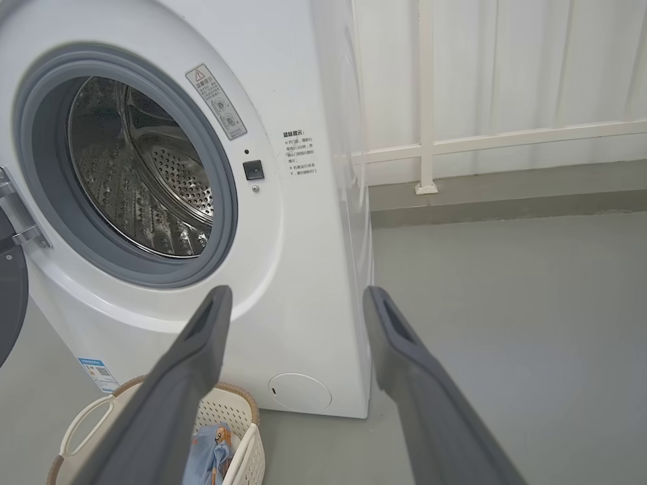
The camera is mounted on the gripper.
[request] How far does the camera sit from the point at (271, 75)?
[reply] About 11.9 inches.
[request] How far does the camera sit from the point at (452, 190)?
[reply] About 44.7 inches.
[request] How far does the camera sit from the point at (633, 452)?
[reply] About 18.1 inches.
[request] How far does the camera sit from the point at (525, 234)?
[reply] About 38.8 inches.
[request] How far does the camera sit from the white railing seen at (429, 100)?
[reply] About 39.0 inches.
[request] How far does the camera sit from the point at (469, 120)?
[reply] About 41.2 inches.
